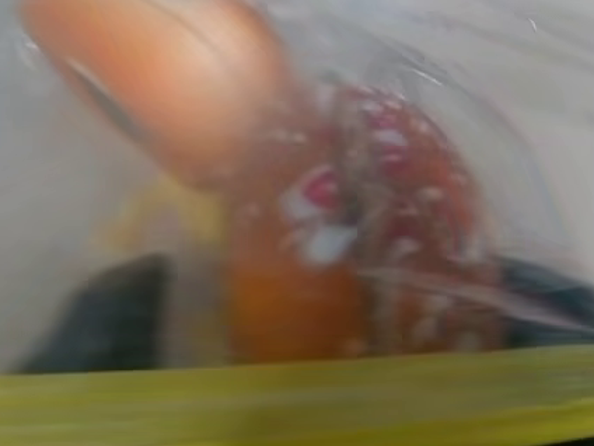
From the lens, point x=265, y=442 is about 6.1 cm away.
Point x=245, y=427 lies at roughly 6.2 cm from the camera.
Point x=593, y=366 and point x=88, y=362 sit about 6.3 cm from each other.
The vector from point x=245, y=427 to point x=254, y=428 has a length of 0.1 cm.
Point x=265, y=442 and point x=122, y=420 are 1.6 cm apart.
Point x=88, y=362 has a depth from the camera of 6.7 cm.
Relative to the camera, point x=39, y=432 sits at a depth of 5.8 cm.
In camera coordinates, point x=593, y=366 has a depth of 7.2 cm.
